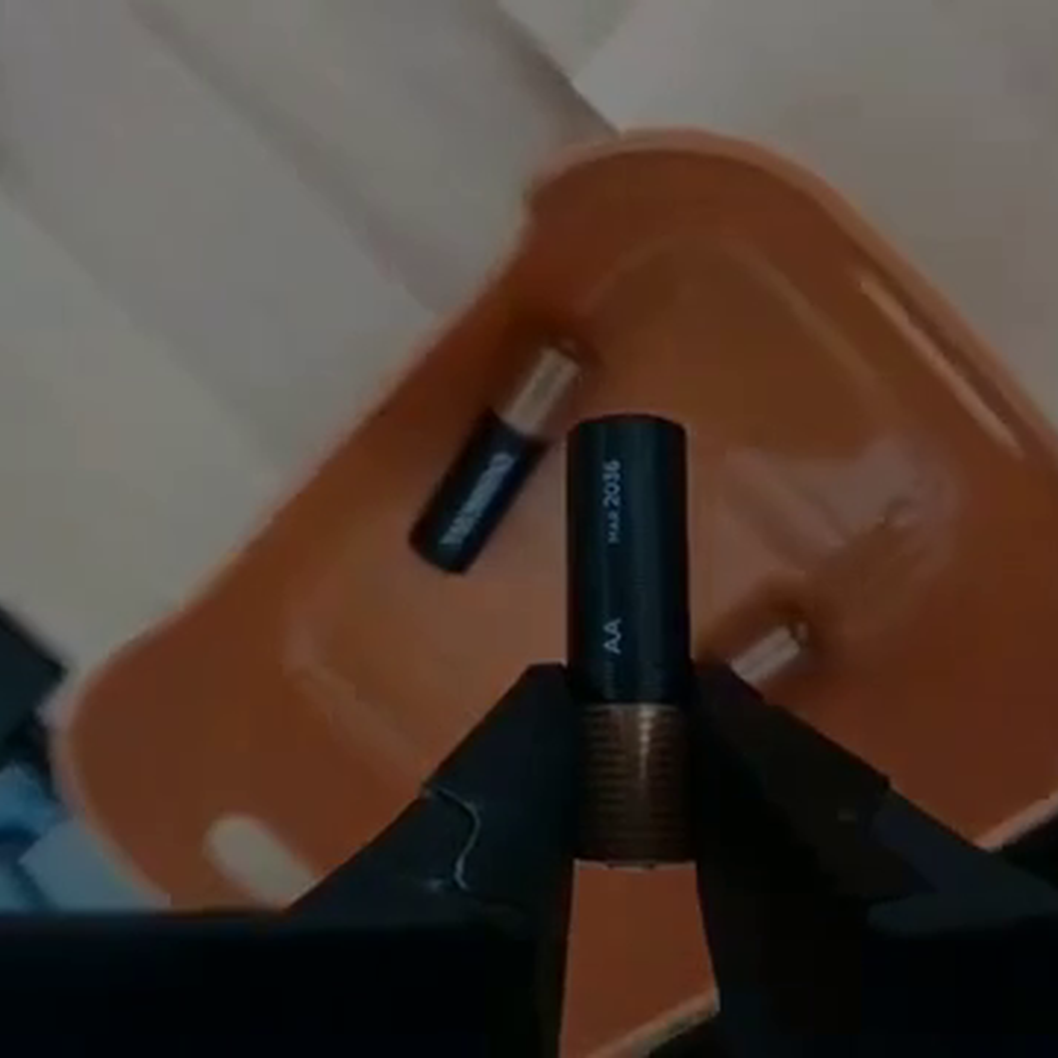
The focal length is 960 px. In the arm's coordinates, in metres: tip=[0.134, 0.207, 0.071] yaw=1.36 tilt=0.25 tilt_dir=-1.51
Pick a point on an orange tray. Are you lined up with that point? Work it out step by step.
Orange tray: at (974, 592)
Going straight down, the gripper lands at: (632, 700)
Error right in the image ≈ 0.050 m
Error up in the image ≈ -0.016 m, after correcting for the viewing angle (in raw pixels, the point is above the landing spot)
Image right, in the arm's axes = (cos(yaw), sin(yaw)) = (cos(1.36), sin(1.36)) = (0.209, 0.978)
Image up, in the arm's axes = (-sin(yaw), cos(yaw)) = (-0.978, 0.209)
Move = error right * image right + error up * image up = 0.050 * (0.209, 0.978) + (-0.016) * (-0.978, 0.209) = (0.026, 0.046) m
Target = tip + move = (0.134, 0.207) + (0.026, 0.046) = (0.160, 0.253) m
Distance to move = sqrt(0.026^2 + 0.046^2) = 0.053 m
Lined up (within 0.02 m)? 0.053 >= 0.02, so no
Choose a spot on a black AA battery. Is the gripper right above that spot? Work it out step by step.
Black AA battery: at (621, 559)
Going straight down, the gripper lands at: (632, 700)
Error right in the image ≈ -0.002 m
Error up in the image ≈ 0.018 m
Image right, in the arm's axes = (cos(yaw), sin(yaw)) = (cos(1.36), sin(1.36)) = (0.209, 0.978)
Image up, in the arm's axes = (-sin(yaw), cos(yaw)) = (-0.978, 0.209)
Move = error right * image right + error up * image up = -0.002 * (0.209, 0.978) + 0.018 * (-0.978, 0.209) = (-0.018, 0.002) m
Target = tip + move = (0.134, 0.207) + (-0.018, 0.002) = (0.116, 0.209) m
Distance to move = sqrt((-0.018)^2 + 0.002^2) = 0.018 m
Lined up (within 0.02 m)? 0.018 < 0.02, so yes
